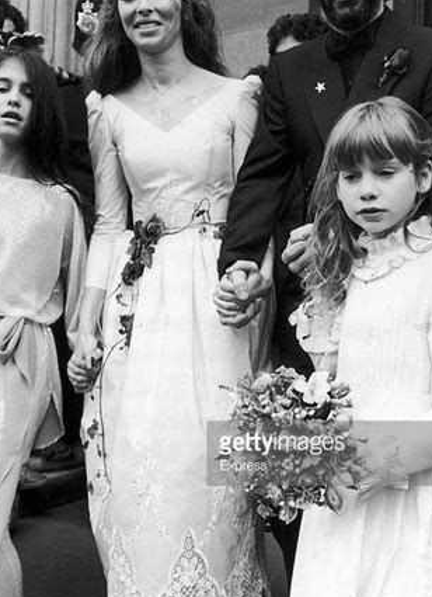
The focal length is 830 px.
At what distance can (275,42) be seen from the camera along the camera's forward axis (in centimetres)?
325

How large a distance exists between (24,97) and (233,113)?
617 millimetres

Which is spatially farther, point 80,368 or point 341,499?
point 80,368

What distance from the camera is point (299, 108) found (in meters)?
2.05

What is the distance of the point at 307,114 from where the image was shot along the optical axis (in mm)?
2037

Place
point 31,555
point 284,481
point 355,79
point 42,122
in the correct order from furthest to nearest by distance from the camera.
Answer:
point 31,555 → point 42,122 → point 355,79 → point 284,481

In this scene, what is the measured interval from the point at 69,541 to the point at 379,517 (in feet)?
6.23

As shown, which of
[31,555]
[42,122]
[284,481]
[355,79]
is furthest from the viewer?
[31,555]

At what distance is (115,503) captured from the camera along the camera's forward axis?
205 cm

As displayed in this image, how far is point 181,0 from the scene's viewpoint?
2.25 metres

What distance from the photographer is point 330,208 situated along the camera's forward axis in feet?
6.05

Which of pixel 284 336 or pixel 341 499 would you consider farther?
pixel 284 336

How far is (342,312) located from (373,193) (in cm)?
28

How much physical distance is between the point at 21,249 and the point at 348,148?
1091 mm

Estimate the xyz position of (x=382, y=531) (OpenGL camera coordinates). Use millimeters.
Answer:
(339, -475, -1688)

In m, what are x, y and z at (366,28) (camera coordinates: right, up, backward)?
(0.36, 0.65, -2.00)

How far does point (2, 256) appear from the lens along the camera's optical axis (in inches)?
94.0

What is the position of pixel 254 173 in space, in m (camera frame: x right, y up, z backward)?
(0.10, 0.32, -2.11)

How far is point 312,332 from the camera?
1.91 meters

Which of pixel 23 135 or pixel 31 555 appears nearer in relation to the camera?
pixel 23 135

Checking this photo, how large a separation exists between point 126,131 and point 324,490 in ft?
3.69

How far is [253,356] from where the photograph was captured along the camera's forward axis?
2166 millimetres

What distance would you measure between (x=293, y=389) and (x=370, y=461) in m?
0.21
